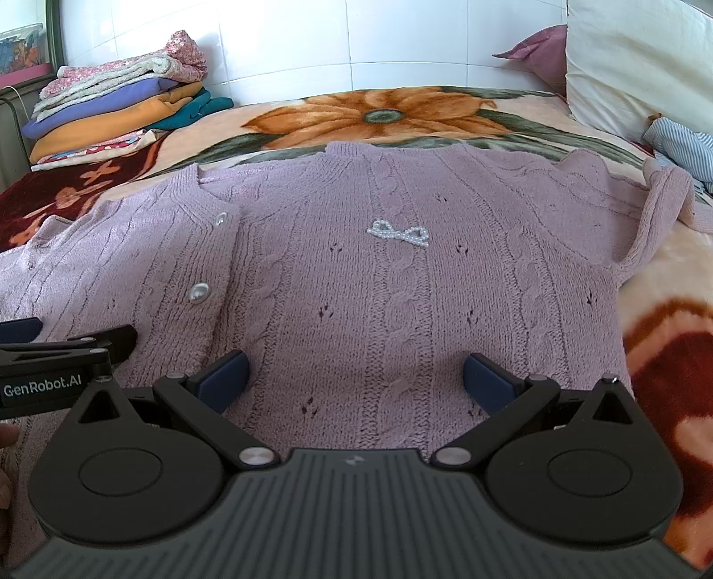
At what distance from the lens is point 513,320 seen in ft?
0.509

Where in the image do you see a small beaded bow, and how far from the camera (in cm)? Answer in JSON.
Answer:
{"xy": [390, 232], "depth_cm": 20.5}

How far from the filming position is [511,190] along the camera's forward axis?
218mm

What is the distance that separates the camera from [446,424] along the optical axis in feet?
0.395

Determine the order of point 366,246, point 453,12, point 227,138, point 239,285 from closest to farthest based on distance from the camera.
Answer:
point 239,285
point 366,246
point 227,138
point 453,12

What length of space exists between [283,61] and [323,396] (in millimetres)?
893

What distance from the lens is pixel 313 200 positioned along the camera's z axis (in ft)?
0.778

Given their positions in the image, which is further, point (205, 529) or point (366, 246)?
point (366, 246)

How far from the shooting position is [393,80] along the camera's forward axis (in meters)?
0.801

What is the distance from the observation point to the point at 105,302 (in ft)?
0.569

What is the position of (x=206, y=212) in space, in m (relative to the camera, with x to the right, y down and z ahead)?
(-0.117, -0.053, 0.241)

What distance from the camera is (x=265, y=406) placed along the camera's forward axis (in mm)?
127

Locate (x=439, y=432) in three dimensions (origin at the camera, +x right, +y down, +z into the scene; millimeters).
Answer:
(33, 60, 118)

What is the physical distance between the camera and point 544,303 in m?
0.159

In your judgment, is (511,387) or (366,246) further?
(366,246)

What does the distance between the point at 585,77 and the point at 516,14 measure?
1.285 ft

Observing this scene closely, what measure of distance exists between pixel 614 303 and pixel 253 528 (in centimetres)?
20.0

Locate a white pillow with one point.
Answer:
(637, 62)

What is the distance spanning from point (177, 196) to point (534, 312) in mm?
313
